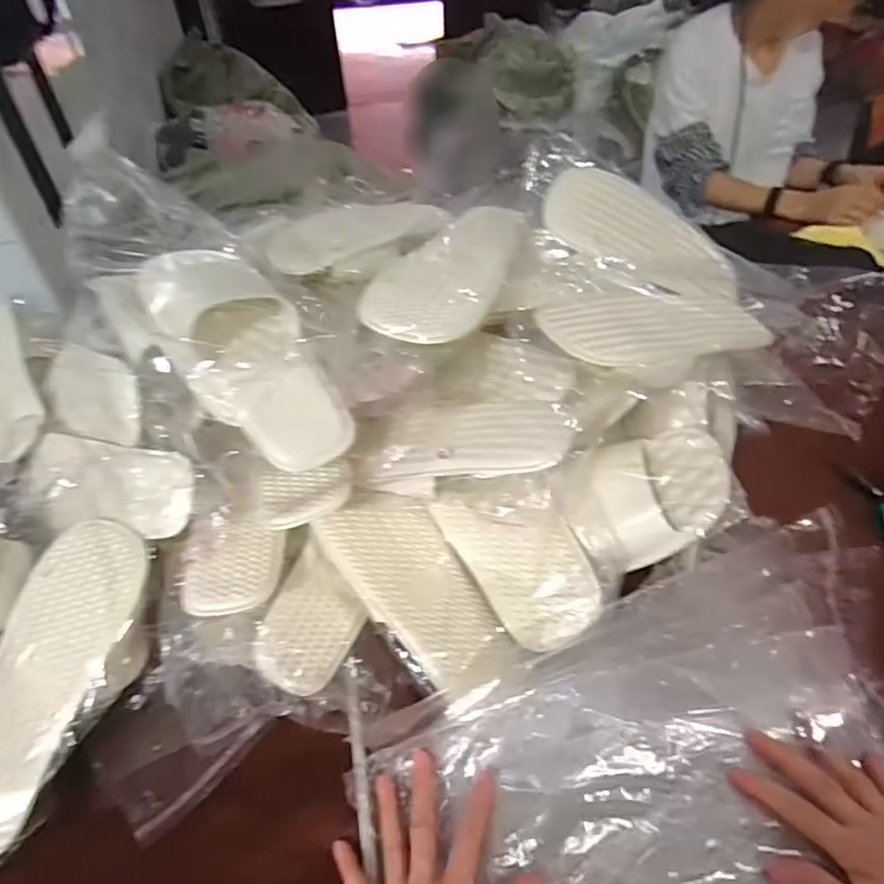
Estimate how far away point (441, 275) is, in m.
0.536
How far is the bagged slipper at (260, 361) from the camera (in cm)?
46.8
